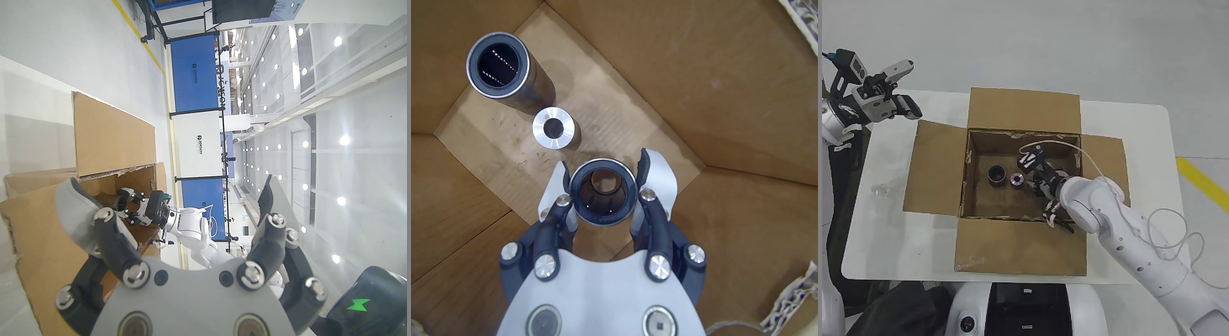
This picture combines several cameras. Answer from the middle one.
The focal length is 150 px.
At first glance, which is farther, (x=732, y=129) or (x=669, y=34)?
(x=732, y=129)

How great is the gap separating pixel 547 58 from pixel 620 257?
26.4 centimetres

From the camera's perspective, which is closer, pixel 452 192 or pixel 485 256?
pixel 485 256

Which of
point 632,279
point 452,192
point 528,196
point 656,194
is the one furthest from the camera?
point 528,196

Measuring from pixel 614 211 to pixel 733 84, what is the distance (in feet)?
0.360

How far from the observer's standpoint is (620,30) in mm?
117

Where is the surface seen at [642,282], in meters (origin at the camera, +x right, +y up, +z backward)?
(0.012, -0.043, -0.051)

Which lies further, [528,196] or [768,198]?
[528,196]

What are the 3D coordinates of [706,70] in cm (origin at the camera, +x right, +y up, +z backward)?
(6.1, 5.5, -8.7)

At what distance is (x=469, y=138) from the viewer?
0.590ft

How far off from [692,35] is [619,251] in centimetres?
23.1

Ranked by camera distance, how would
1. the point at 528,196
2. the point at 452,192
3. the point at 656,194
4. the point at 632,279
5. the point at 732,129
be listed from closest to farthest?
the point at 632,279
the point at 656,194
the point at 732,129
the point at 452,192
the point at 528,196

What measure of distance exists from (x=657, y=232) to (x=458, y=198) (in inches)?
7.50

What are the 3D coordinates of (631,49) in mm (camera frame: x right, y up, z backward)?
(20, 96, -127)

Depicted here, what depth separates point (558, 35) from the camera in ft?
0.562

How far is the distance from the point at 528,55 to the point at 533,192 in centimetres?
14.7

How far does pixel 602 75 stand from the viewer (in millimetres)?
178

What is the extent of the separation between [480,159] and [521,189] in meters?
0.062

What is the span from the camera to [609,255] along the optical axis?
201mm

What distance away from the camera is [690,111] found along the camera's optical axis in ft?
0.431

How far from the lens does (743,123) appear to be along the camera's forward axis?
0.095 m

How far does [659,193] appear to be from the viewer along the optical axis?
84 millimetres

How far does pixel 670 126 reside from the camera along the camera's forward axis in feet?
0.605
